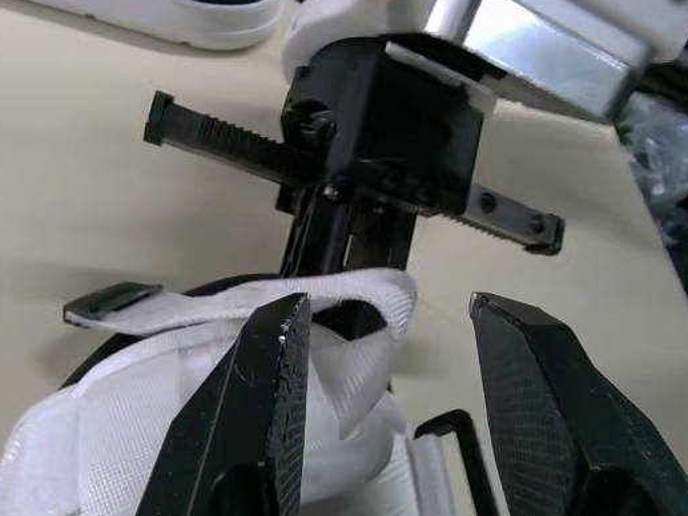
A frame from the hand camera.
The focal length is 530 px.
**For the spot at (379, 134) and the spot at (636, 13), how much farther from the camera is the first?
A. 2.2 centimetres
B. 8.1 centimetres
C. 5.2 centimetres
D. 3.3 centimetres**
D

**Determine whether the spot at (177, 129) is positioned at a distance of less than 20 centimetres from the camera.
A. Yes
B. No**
A

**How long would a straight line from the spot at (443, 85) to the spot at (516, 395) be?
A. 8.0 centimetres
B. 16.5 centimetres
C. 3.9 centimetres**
A

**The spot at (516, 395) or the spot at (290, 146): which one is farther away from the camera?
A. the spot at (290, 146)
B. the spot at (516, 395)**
A

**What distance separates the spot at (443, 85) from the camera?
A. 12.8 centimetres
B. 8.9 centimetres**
A

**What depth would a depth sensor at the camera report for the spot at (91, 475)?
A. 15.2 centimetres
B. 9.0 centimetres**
B

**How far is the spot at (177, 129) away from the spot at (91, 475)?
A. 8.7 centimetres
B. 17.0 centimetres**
A

